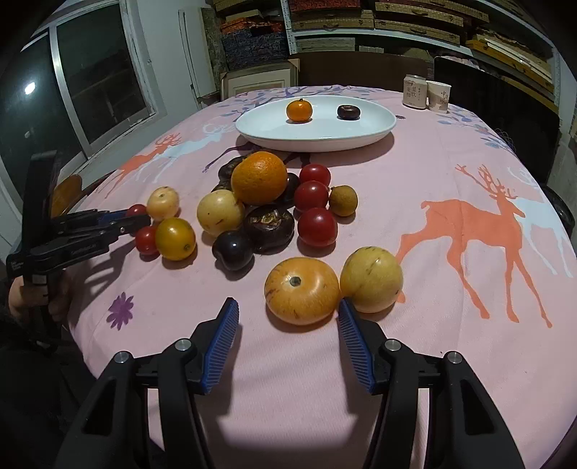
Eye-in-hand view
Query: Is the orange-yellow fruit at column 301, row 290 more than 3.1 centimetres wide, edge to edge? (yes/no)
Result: Yes.
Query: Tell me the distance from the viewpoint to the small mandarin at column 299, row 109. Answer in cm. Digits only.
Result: 32.6
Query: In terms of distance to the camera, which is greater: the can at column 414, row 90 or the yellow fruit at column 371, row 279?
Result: can
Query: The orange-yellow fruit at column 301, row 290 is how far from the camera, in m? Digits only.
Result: 0.118
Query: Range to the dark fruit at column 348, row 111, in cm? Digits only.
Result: 32.7
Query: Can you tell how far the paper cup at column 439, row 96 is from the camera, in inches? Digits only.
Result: 14.6
